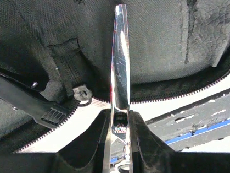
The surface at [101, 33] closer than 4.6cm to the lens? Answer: Nope.
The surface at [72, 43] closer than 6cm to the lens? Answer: Nope.
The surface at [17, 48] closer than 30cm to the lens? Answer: Yep.
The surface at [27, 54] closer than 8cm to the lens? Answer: Nope.
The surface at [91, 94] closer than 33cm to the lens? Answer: Yep.
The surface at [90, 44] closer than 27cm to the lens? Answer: Yep.
